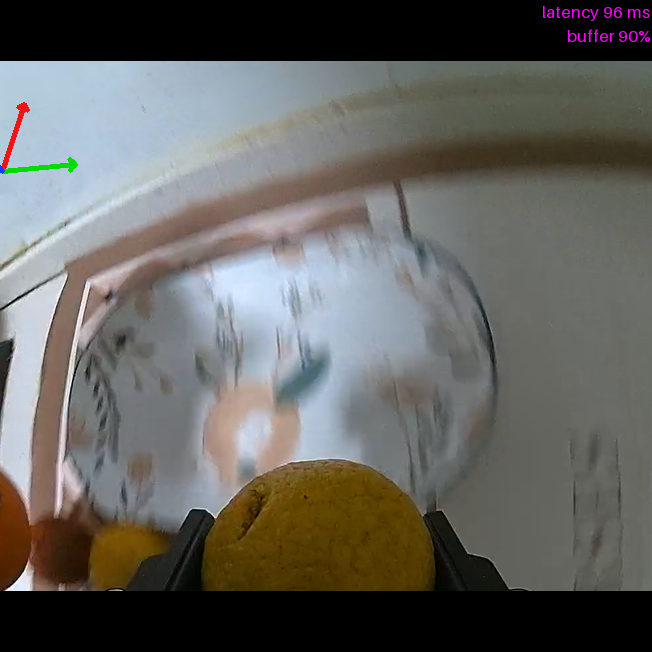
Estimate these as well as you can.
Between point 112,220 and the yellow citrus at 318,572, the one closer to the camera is the yellow citrus at 318,572.
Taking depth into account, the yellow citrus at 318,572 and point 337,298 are 17.6 centimeters apart.
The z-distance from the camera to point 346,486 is 8.7 centimeters.
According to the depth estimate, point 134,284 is 31.5 centimeters from the camera.
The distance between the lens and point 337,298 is 23.4 centimeters.
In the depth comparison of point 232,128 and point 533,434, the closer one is point 533,434.
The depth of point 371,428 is 20.2 centimeters.
